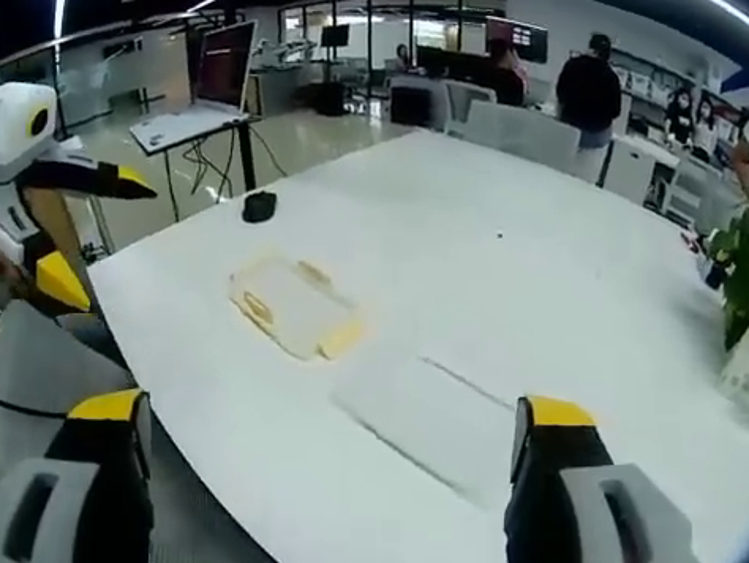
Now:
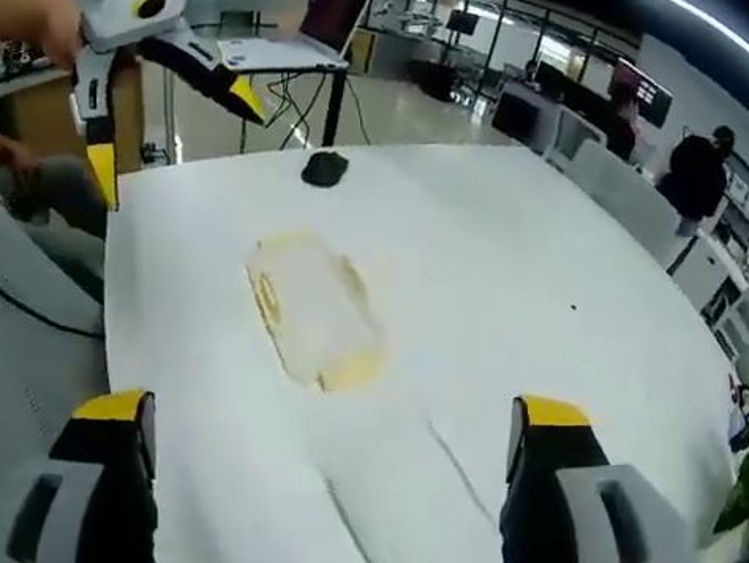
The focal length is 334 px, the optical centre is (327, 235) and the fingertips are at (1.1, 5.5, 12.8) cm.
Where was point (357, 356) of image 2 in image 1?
[343, 328]
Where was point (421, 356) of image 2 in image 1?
[392, 311]
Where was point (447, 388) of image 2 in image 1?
[424, 326]
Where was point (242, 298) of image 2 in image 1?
[233, 320]
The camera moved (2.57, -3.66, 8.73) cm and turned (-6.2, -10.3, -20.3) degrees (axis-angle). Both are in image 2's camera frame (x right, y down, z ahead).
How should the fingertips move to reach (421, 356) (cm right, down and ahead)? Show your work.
In image 1: (392, 311)
Lens distortion: too large to triangulate
Depth ≈ 31.7 cm
Right of the camera ≈ 9.6 cm
Down from the camera ≈ 12.4 cm
From the fingertips = (right, down, depth) − fingertips = (9.6, 12.4, 31.7) − (1.1, 5.5, 12.8) = (8.5, 6.9, 18.9) cm
Between the fingers? no
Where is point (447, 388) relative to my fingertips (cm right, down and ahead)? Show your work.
In image 1: (424, 326)
Lens distortion: too large to triangulate
Depth ≈ 29.0 cm
Right of the camera ≈ 11.9 cm
Down from the camera ≈ 15.1 cm
From the fingertips = (right, down, depth) − fingertips = (11.9, 15.1, 29.0) − (1.1, 5.5, 12.8) = (10.8, 9.6, 16.2) cm
Between the fingers? no
